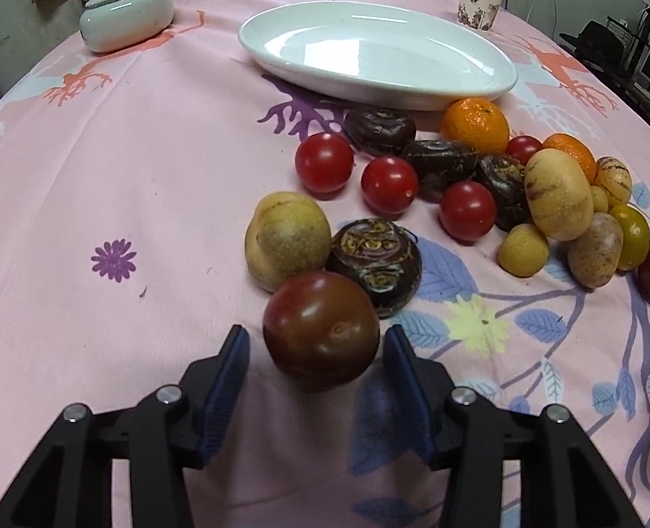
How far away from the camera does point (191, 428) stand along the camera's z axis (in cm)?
6.9

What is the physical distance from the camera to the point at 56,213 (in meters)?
0.154

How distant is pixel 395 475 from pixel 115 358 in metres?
0.119

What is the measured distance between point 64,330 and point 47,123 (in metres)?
0.224

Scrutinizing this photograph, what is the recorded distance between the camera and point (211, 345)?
125 mm

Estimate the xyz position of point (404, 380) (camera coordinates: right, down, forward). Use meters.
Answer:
(0.024, 0.035, 0.093)

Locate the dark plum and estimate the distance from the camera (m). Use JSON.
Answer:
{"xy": [321, 330], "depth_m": 0.097}

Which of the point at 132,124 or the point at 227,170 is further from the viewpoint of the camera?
the point at 132,124

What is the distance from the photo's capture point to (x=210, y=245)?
0.151 meters

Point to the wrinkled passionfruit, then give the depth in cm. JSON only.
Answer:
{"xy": [376, 260], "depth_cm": 12.9}

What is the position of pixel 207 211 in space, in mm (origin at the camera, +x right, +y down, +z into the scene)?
(-61, -27, 163)

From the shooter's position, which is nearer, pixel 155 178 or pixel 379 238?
pixel 379 238

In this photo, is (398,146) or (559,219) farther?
(398,146)

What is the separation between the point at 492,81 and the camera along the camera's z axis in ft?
0.795

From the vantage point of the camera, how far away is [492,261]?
0.153 metres

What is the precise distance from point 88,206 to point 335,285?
0.517 feet

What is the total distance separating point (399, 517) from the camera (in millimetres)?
90

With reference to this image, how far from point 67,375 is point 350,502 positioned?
126 millimetres

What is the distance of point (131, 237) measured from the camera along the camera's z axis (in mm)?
151
